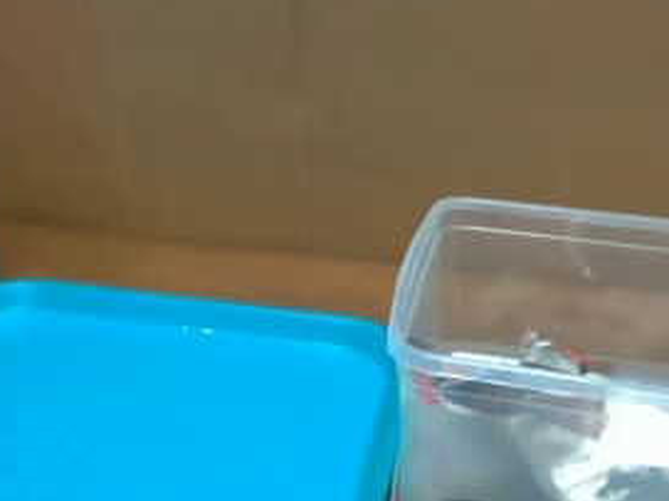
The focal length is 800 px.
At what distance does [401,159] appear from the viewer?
1.973ft

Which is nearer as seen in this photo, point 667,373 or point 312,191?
point 667,373

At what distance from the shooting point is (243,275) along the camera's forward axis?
23.92 inches

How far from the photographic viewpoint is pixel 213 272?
611 millimetres

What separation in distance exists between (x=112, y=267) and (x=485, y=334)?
11.54 inches

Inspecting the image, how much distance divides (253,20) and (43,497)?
36.0cm

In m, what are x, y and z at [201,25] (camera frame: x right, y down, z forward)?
(-0.096, -0.162, 0.595)

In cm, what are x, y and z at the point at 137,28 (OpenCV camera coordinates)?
(-14.5, -16.3, 60.7)

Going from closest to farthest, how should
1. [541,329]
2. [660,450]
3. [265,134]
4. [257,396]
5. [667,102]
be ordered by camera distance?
[660,450], [257,396], [541,329], [667,102], [265,134]

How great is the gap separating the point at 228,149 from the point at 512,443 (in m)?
0.39

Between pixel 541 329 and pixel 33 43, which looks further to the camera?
pixel 33 43

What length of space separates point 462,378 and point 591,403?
0.05 meters

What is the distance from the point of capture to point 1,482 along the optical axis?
0.38 m

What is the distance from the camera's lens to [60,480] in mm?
384

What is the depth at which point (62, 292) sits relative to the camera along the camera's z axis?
0.54 meters

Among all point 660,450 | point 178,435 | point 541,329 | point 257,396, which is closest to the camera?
point 660,450

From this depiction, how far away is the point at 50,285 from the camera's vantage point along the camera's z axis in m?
0.54

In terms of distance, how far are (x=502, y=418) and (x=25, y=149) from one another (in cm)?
50.6

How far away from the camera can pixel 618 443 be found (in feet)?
0.96

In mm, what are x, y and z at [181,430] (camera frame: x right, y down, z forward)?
(-80, 95, 421)

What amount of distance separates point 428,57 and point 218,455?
0.32 metres

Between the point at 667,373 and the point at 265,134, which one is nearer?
the point at 667,373

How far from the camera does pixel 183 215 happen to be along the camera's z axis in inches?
26.02
